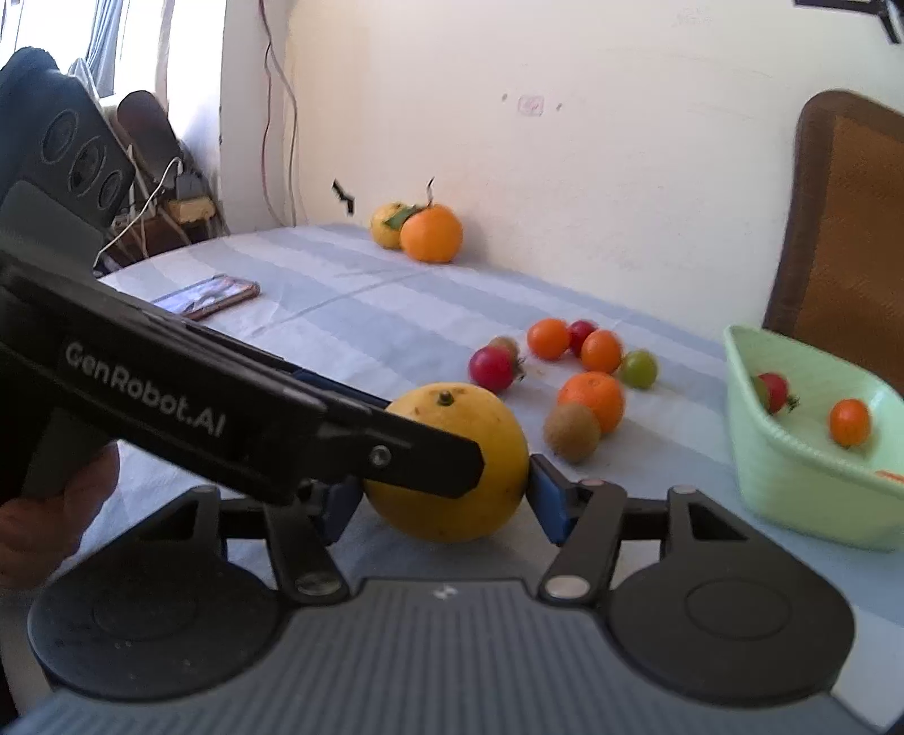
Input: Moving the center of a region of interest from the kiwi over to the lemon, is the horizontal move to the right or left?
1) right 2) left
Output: 2) left
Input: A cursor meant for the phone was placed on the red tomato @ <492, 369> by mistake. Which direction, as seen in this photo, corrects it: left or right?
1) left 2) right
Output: 1) left
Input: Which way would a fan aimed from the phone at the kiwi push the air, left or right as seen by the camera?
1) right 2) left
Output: 1) right
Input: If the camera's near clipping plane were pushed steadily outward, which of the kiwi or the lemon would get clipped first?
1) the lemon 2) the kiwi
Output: 2) the kiwi
